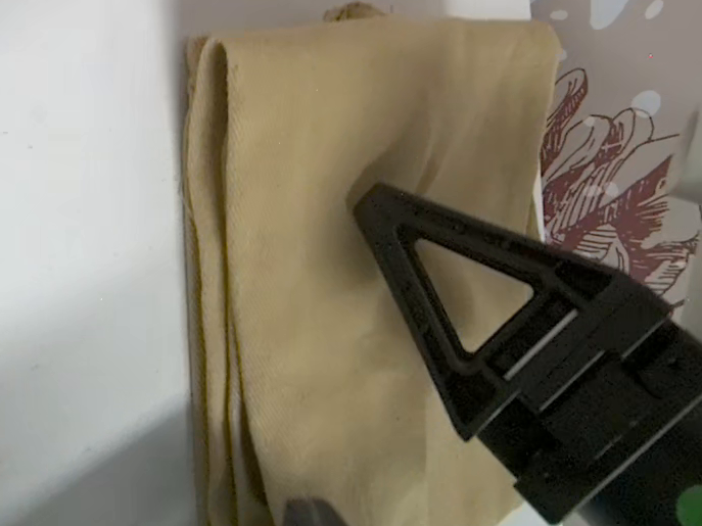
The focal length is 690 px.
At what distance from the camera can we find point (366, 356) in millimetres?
269

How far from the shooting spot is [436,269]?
0.892 ft

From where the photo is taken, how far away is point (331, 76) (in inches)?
9.58

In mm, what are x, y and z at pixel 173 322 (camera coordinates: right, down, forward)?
(-58, 19, 228)

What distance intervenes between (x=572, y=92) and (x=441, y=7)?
0.847 ft

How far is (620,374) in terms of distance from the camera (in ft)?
0.747

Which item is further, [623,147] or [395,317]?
[623,147]

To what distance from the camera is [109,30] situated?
192 millimetres

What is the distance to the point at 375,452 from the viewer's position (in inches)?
10.64

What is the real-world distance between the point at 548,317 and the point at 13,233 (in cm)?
15.8

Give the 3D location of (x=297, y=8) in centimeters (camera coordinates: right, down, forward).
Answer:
(-2.1, -10.0, 28.9)

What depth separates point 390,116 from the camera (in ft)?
0.882

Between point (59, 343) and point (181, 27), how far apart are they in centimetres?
10.7

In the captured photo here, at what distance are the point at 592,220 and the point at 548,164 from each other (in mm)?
53

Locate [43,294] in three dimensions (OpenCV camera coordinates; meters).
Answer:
(-0.082, 0.010, 0.178)

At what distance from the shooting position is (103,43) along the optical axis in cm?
19.1

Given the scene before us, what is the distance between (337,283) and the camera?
260 mm

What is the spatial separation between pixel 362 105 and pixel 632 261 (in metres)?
0.470

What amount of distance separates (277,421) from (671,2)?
50.5 centimetres
